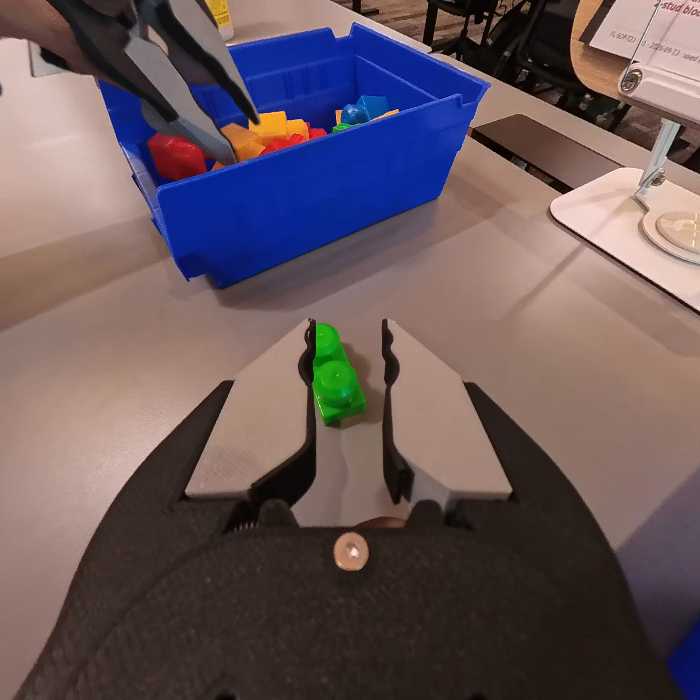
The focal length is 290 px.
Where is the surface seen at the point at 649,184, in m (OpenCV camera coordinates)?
(0.324, -0.179, 0.318)

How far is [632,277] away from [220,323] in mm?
378

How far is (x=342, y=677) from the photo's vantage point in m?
0.038

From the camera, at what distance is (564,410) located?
210 mm

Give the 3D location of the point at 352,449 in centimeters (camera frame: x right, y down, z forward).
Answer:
(0.1, 6.7, 19.7)

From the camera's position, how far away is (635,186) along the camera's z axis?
34.2 cm

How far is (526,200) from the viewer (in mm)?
336

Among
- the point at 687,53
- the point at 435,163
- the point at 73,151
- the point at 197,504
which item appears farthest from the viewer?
the point at 73,151

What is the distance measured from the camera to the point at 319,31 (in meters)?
0.326

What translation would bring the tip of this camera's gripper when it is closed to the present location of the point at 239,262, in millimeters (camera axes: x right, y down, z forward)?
(-94, -60, 99)

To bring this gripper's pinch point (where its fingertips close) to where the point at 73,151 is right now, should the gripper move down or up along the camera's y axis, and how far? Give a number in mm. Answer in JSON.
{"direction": "up", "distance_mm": 249}

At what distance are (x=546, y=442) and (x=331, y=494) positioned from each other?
0.486 ft

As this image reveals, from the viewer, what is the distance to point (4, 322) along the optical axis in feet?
0.823

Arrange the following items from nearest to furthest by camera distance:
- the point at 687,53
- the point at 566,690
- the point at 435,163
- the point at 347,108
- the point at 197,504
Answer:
the point at 566,690, the point at 197,504, the point at 687,53, the point at 435,163, the point at 347,108

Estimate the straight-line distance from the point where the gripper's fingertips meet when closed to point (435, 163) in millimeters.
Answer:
231

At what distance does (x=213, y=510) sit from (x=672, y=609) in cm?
24.3

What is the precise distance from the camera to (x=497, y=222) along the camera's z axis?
1.036 ft

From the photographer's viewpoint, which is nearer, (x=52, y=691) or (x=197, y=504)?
(x=52, y=691)

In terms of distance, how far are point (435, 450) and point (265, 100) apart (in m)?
0.427

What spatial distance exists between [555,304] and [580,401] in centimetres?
9.1

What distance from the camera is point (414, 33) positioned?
2912mm

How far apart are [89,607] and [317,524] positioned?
146 mm

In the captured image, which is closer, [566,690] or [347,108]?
[566,690]

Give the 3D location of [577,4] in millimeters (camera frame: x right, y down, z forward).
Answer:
(1016, -1544, 1312)

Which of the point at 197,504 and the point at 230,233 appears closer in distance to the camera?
the point at 197,504

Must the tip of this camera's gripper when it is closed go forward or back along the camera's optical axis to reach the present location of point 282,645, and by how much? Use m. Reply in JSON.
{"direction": "back", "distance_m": 0.112}

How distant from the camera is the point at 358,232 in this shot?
31.0 centimetres
